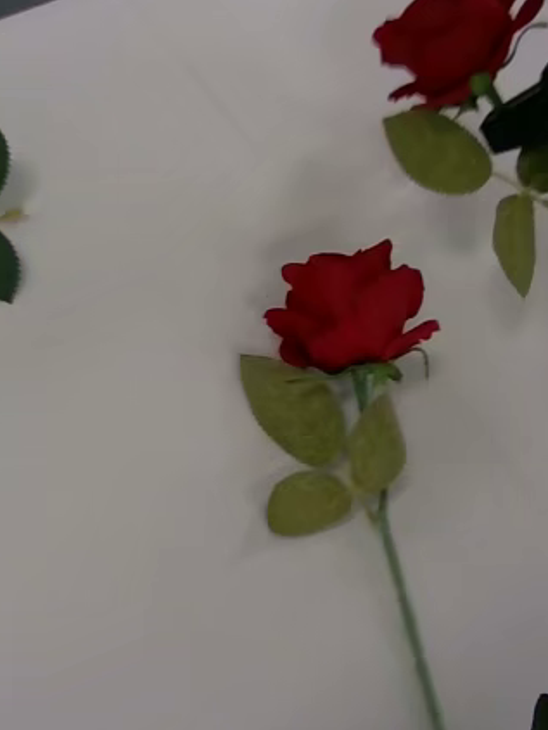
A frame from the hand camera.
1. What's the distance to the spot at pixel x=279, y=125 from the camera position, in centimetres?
45.1cm.
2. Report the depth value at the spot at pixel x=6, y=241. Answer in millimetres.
356mm.
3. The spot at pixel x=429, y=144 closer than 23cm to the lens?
No.
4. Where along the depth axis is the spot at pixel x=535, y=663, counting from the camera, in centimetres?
37.2cm.
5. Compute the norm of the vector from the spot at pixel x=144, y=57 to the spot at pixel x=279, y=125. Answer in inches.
3.8in.
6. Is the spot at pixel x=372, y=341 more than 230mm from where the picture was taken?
Yes.
